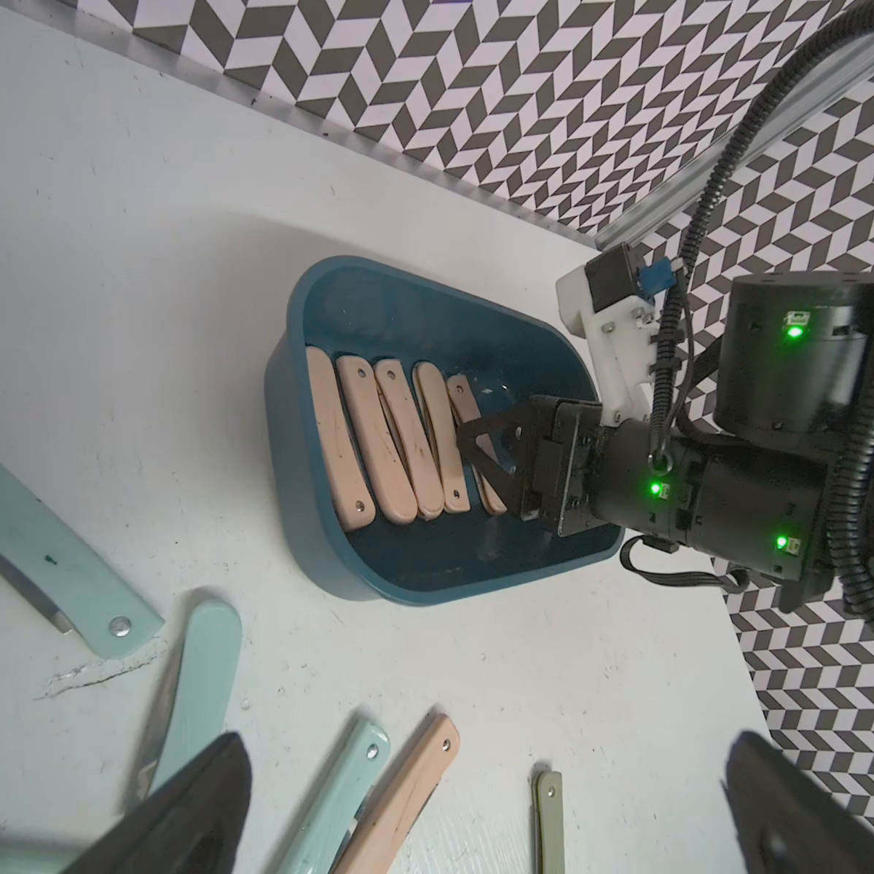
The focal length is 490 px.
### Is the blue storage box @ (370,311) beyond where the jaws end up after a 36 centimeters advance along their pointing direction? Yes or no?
No

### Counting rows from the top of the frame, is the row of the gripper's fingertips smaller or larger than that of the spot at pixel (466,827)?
Smaller

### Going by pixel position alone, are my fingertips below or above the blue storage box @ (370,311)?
Below

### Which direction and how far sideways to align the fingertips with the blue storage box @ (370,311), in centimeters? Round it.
6 centimeters to the left

